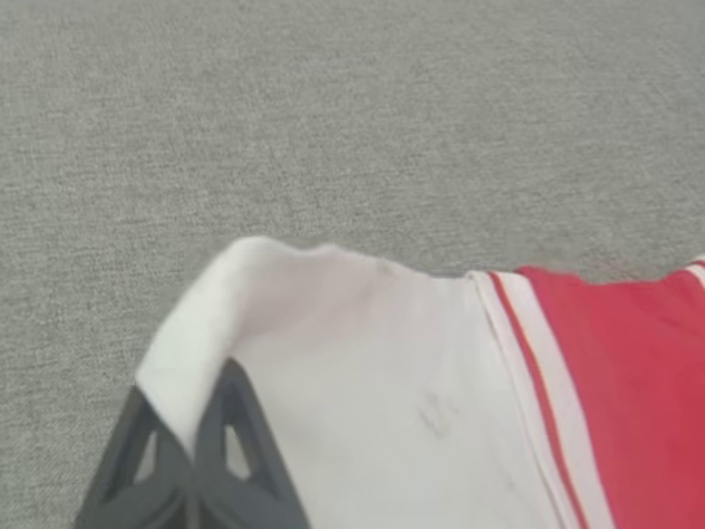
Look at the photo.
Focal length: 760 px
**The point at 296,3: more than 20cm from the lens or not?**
Yes

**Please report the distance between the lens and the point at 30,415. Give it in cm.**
17.8

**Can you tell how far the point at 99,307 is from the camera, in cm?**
20.2

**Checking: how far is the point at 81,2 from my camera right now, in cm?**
30.5

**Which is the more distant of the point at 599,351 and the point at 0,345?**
point at 599,351

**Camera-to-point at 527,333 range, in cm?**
21.5

